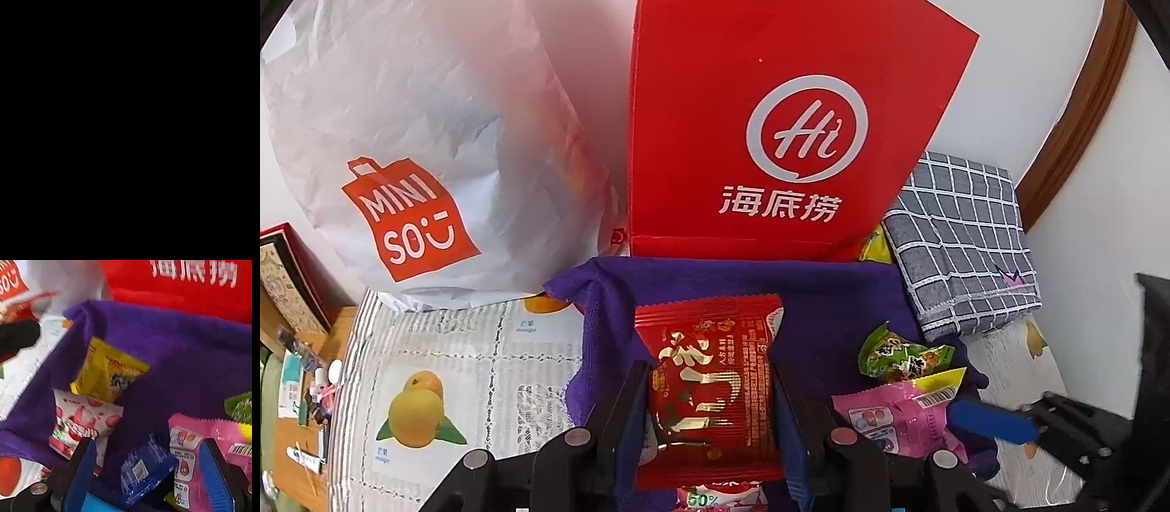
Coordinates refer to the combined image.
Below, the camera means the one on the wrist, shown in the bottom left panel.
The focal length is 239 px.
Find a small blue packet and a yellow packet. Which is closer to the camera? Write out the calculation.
Small blue packet: pixel (147, 473), depth ≈ 16.6 cm
Yellow packet: pixel (112, 376), depth ≈ 22.4 cm
Depths: 16.6 < 22.4
Closer: small blue packet
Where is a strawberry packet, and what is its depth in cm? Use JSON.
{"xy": [81, 421], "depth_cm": 21.6}
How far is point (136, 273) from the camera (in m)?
0.259
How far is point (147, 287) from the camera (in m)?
0.273
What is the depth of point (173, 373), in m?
0.261
